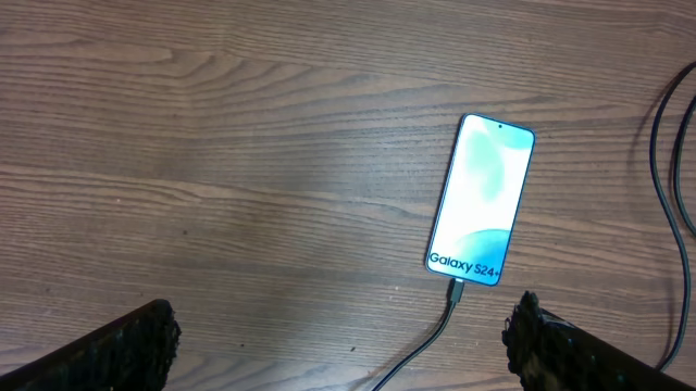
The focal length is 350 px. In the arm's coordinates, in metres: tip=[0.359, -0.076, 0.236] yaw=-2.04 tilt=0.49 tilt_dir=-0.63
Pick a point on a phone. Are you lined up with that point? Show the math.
Phone: pixel (494, 146)
Going straight down, the gripper lands at: (325, 239)
Gap right in the picture ~ 0.161 m
Gap up in the picture ~ 0.092 m
Picture right, in the arm's axes = (cos(yaw), sin(yaw)) = (cos(-2.04), sin(-2.04)) = (-0.452, -0.892)
Picture up, in the arm's axes = (-sin(yaw), cos(yaw)) = (0.892, -0.452)
Move = gap right * picture right + gap up * picture up = 0.161 * (-0.452, -0.892) + 0.092 * (0.892, -0.452) = (0.009, -0.185) m
Target = tip + move = (0.359, -0.076) + (0.009, -0.185) = (0.368, -0.261) m
Length of the move = sqrt(0.009**2 + (-0.185)**2) = 0.185 m
Lined up (within 0.02 m)? 0.185 >= 0.02, so no
